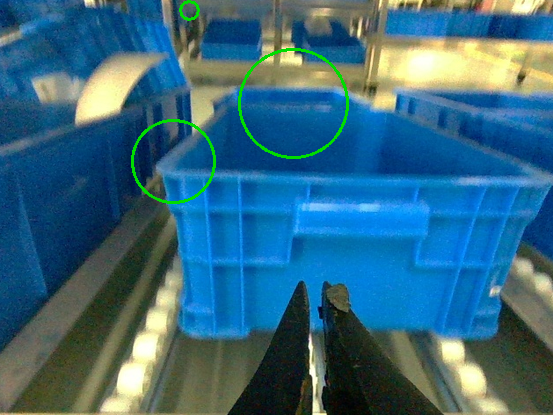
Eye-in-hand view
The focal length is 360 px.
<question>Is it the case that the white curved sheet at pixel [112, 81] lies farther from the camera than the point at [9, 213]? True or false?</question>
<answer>true</answer>
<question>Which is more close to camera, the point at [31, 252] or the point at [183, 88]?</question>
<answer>the point at [31, 252]</answer>
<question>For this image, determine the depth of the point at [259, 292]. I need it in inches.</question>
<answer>about 12.3 in</answer>
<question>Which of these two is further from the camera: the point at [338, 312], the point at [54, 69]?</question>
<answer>the point at [54, 69]</answer>
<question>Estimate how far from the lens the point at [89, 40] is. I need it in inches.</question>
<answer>about 24.6 in</answer>
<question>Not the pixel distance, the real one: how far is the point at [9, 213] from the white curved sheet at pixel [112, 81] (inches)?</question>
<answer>about 13.2 in</answer>
